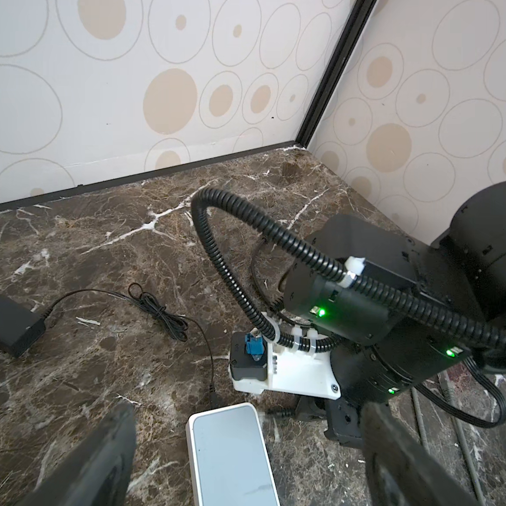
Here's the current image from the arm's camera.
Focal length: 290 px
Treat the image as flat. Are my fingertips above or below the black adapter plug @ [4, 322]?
below
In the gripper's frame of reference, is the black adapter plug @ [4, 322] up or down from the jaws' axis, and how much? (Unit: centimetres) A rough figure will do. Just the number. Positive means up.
-9
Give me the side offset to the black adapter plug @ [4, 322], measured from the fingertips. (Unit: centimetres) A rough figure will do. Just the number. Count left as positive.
+23
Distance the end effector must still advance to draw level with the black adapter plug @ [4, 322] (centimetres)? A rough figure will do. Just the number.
16
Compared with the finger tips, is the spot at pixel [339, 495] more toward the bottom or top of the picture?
bottom
